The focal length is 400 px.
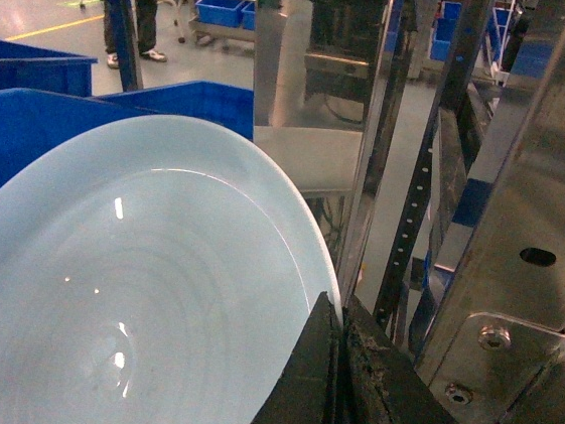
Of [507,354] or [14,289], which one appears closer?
[14,289]

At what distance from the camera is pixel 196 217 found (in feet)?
0.474

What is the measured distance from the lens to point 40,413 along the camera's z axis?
0.140 m

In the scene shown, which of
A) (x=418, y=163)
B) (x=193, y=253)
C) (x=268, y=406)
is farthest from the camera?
(x=418, y=163)

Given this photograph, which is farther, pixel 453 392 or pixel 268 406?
pixel 453 392

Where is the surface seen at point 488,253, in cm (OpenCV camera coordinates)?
(9.2, 1.9, 17.6)

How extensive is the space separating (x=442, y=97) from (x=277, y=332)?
79.9 cm

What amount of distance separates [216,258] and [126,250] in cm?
4.2

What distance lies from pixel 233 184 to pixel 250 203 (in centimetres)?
1.0

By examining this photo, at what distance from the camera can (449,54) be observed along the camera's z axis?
2.485ft

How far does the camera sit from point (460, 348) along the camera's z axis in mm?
213

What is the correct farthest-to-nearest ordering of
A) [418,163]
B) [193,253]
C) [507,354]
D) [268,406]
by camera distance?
1. [418,163]
2. [507,354]
3. [193,253]
4. [268,406]

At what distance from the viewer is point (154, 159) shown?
15.6 centimetres

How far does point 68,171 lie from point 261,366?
0.358 feet

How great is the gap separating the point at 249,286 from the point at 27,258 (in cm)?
10.1

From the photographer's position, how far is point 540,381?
0.201 meters

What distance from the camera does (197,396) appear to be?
0.123 m

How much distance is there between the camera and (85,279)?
159 millimetres

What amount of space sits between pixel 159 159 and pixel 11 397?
9.8 centimetres

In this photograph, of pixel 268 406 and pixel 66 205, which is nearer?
pixel 268 406

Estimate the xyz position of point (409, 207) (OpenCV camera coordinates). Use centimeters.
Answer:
(30.4, -0.9, 95.6)

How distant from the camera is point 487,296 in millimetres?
189

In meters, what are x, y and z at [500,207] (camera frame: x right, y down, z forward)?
(0.090, -0.002, 0.162)
